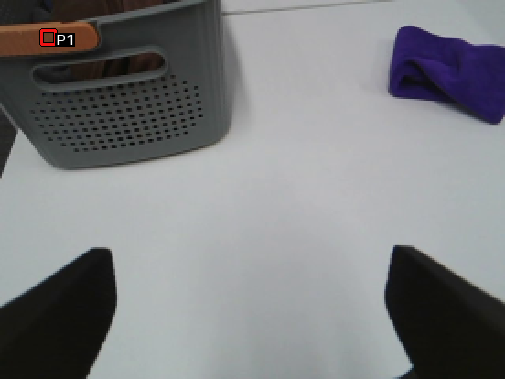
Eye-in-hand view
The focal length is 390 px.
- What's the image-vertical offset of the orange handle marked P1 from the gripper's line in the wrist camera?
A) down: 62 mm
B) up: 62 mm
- B
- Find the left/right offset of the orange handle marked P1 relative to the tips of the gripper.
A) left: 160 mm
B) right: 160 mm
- A
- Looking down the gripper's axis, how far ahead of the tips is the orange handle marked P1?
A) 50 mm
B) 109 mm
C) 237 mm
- C
